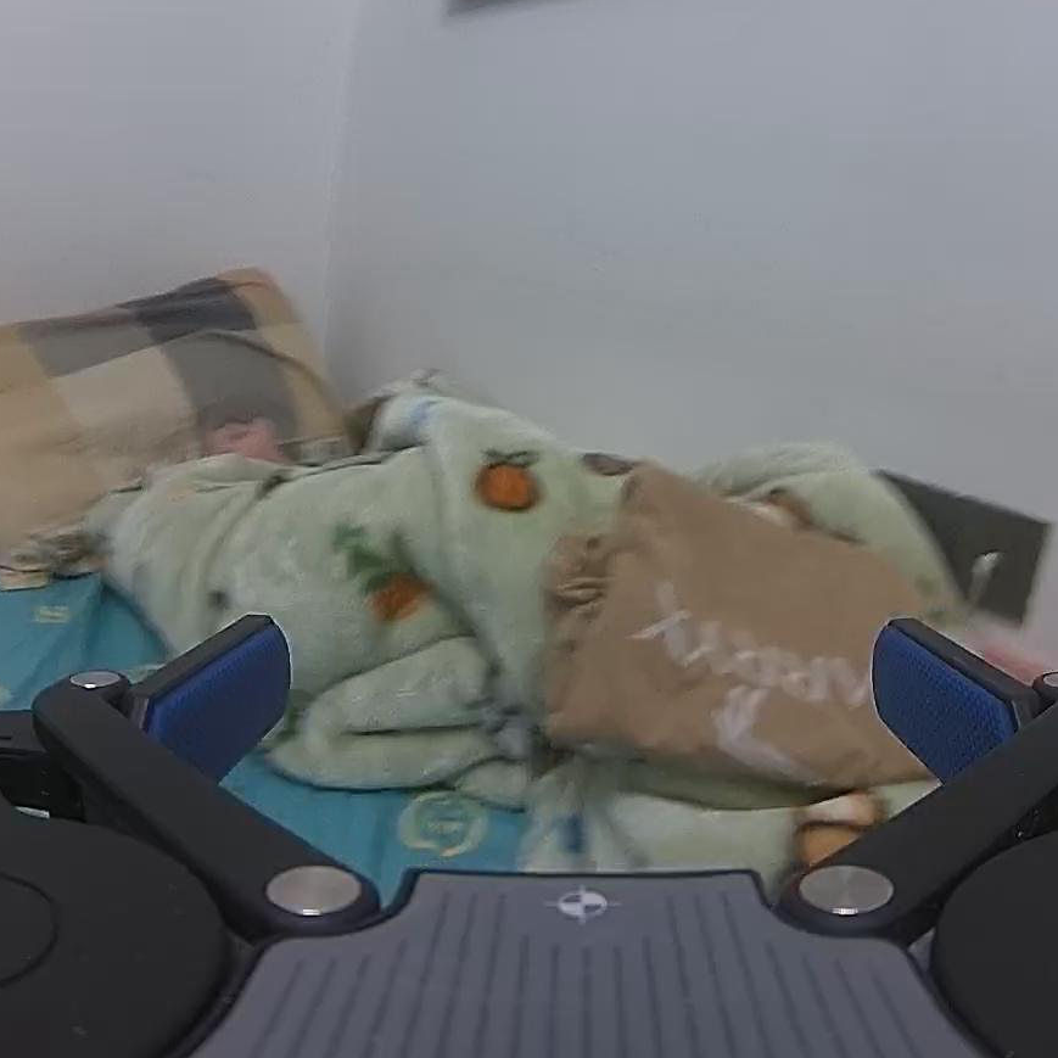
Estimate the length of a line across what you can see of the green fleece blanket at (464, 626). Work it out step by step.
Real size: about 31.8 cm
Edges: (405, 786), (539, 428)
Size in pixels = sqrt((539 - 405)^2 + (786 - 428)^2) = 382 px
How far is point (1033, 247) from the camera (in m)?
0.640
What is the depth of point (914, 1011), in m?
0.047
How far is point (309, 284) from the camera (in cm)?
152.0
